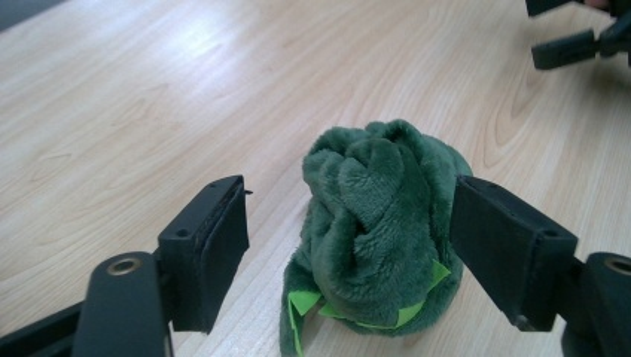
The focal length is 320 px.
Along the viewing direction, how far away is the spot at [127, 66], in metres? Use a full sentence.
The estimated depth of the spot at [127, 66] from the camera is 0.31 metres.
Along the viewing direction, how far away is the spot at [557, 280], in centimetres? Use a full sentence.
The camera is separated from the spot at [557, 280] by 7 centimetres.
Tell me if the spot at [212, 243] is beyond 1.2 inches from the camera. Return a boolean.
True
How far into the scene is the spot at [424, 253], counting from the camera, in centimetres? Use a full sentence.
In camera coordinates, the spot at [424, 253] has a depth of 14 centimetres.
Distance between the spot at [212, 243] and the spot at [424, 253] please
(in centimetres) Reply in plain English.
Straight-line distance, the spot at [212, 243] to the spot at [424, 253]: 10 centimetres.
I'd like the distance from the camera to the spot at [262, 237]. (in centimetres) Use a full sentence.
In camera coordinates, the spot at [262, 237] has a depth of 22 centimetres.
